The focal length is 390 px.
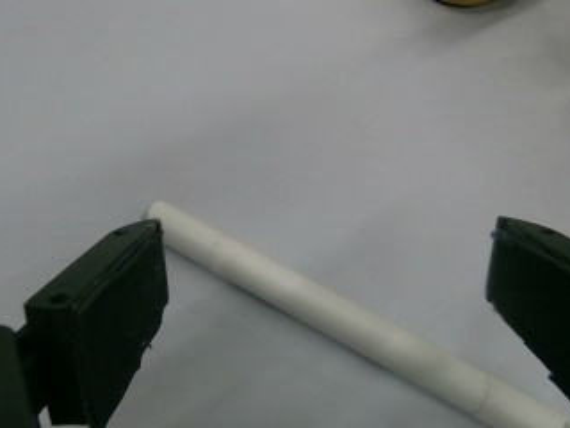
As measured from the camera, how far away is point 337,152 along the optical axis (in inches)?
6.42

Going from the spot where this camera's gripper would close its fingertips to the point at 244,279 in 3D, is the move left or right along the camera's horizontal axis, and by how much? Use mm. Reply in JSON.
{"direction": "left", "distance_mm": 23}

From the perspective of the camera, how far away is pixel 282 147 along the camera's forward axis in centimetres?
16.3

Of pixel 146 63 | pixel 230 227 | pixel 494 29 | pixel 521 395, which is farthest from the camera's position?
pixel 494 29

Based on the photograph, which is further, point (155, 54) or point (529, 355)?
point (155, 54)

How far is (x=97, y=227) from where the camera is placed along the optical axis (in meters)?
0.139

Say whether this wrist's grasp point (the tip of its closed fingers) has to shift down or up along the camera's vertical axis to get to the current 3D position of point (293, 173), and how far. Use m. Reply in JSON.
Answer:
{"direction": "up", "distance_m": 0.024}

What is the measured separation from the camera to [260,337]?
12.3 centimetres

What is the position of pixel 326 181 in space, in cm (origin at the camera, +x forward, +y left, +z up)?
(15.6, -1.7, 1.3)

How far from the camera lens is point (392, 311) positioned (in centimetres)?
13.1

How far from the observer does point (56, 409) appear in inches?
2.42

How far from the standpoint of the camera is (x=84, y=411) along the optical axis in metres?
0.061

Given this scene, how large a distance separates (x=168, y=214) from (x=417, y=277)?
3.53 inches

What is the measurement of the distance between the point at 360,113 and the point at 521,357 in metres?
0.114

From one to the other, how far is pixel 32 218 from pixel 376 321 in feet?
0.409

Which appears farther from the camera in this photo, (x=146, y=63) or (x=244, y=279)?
(x=146, y=63)

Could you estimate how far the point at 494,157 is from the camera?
0.167 metres

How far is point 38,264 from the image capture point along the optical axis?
0.428ft

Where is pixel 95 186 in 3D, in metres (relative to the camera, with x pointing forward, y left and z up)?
(0.147, 0.072, 0.011)

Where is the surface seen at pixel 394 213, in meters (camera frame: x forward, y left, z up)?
(0.150, -0.043, 0.000)

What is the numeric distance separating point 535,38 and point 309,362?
217 millimetres

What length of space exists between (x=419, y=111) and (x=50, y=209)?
16.0 cm

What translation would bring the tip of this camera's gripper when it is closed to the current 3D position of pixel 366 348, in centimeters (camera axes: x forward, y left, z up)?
(0.3, -1.4, -3.3)

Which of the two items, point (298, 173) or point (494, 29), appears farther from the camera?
point (494, 29)

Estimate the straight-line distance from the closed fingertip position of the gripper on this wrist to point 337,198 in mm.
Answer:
42

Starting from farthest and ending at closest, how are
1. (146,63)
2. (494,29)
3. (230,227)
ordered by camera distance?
(494,29), (146,63), (230,227)

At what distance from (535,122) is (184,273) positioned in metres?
0.172
